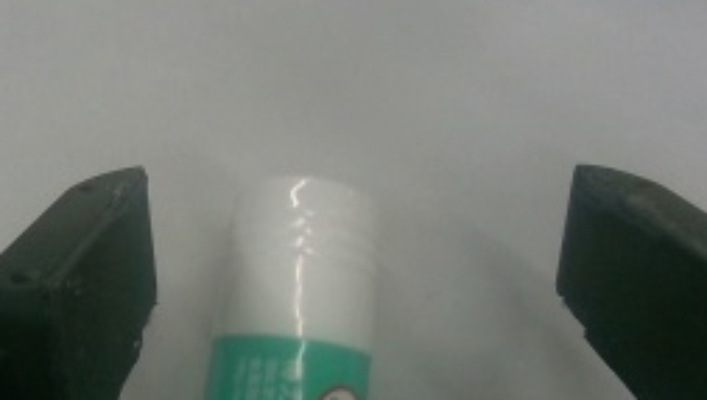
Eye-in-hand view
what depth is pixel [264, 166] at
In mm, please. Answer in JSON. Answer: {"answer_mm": 125}
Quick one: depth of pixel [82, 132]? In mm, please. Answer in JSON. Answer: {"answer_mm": 126}
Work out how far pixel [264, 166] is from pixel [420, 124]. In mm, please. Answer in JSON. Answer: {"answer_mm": 34}
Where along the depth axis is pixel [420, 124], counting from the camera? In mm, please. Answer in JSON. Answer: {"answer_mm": 130}
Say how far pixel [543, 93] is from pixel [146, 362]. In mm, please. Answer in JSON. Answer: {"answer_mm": 98}
